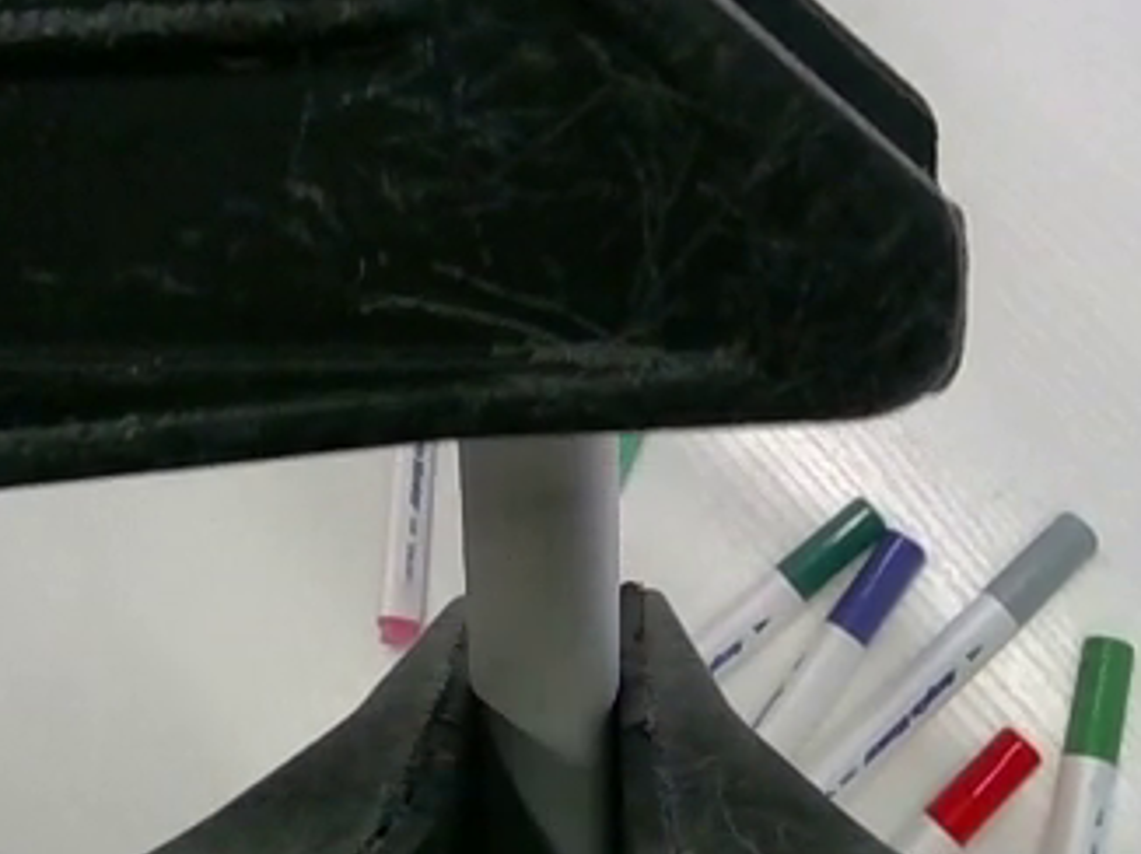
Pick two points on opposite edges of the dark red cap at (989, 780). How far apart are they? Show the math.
Actual size: about 3.0 cm
Edges: (941, 829), (1028, 742)
Apparent size = sqrt((1028 - 941)^2 + (829 - 742)^2) = 123 px
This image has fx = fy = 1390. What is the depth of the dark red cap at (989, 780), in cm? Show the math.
Depth = focal length * actual size / apparent size = 1390 * 3.0 / 123 = 33.9 cm
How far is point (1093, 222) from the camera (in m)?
0.383
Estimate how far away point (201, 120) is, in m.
0.079
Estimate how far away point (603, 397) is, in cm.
8.2
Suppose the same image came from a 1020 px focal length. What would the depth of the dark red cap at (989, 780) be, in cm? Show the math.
Depth = focal length * actual size / apparent size = 1020 * 3.0 / 123 = 24.9 cm
